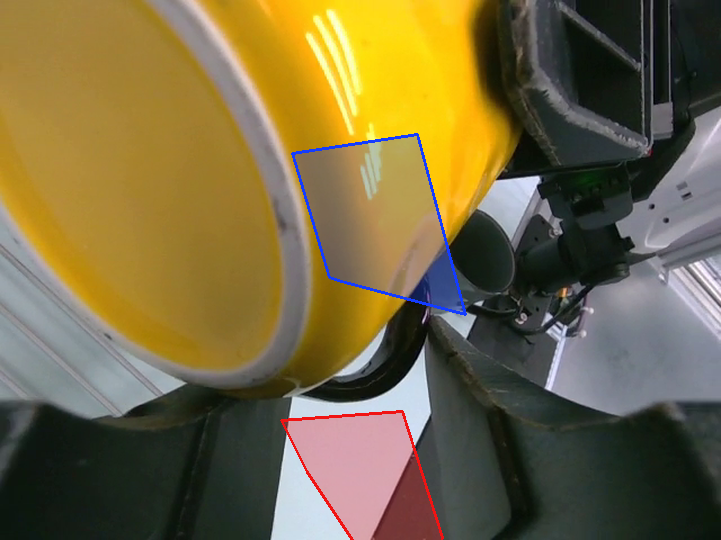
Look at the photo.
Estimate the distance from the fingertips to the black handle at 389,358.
18 millimeters.
